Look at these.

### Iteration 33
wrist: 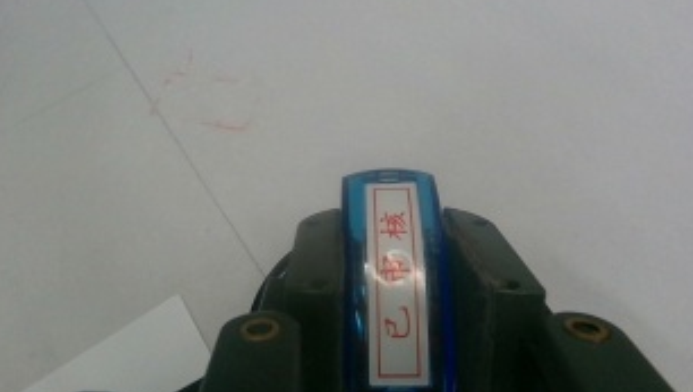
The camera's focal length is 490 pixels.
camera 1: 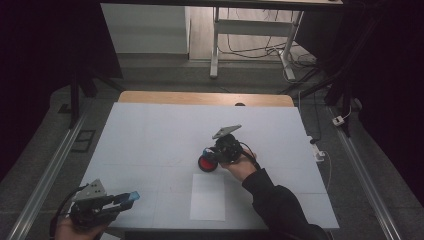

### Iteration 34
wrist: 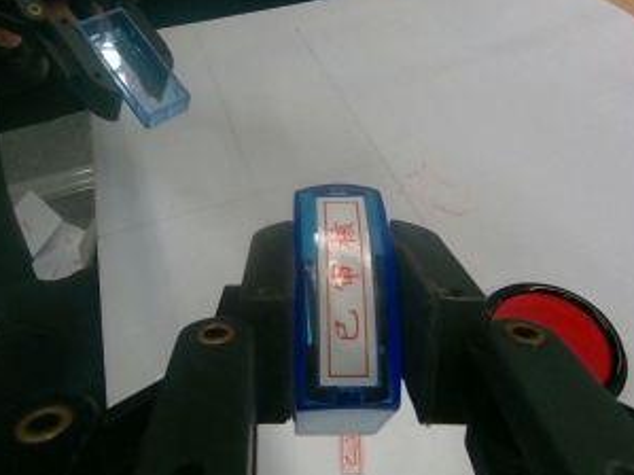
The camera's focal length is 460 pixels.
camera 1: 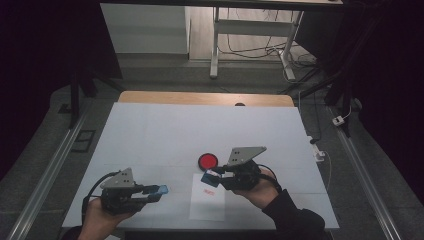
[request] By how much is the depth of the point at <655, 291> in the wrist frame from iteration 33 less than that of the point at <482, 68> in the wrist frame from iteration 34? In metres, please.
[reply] 0.245
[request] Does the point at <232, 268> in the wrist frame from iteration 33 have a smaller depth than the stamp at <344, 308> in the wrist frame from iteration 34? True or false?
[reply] False
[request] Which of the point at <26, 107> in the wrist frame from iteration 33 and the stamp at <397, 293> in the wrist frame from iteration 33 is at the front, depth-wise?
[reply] stamp at <397, 293> in the wrist frame from iteration 33
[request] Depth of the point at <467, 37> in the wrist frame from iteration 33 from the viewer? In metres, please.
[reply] 0.206
